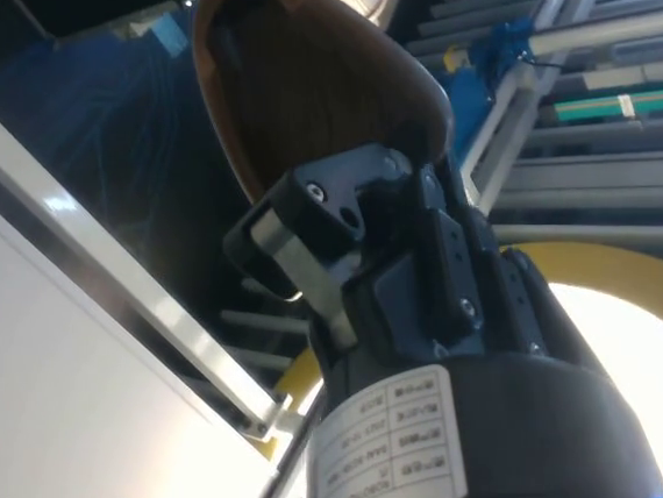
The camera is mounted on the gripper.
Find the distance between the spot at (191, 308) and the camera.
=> About 318.8 centimetres.
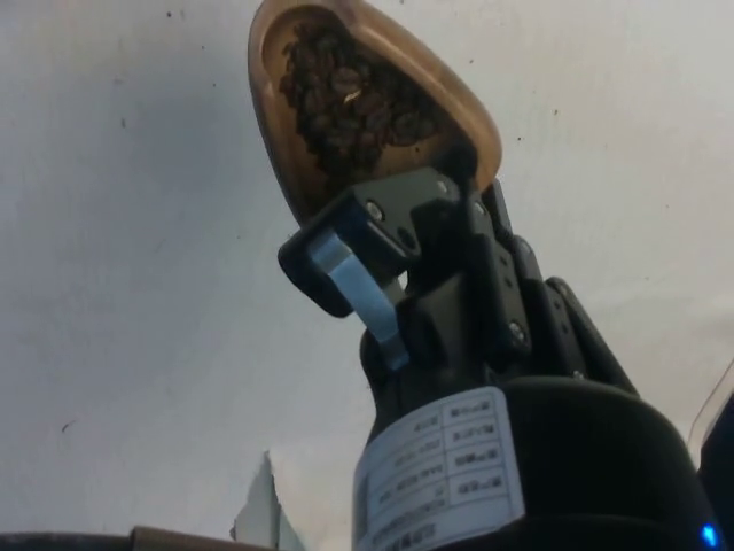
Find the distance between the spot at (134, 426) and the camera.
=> About 54.0 centimetres.
